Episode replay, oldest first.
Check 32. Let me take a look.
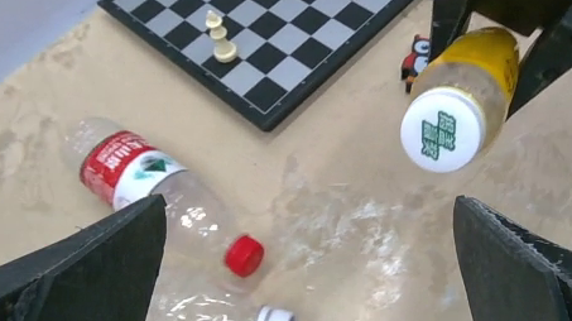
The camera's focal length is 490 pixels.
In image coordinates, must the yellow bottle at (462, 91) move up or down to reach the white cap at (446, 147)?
down
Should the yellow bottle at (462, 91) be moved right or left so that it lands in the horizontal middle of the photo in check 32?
left
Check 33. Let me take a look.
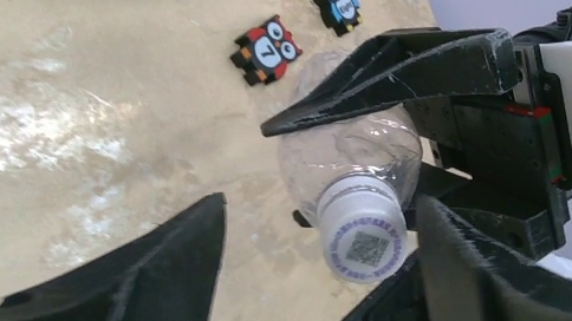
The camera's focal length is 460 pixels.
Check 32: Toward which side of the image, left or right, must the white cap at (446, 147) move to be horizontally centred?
left
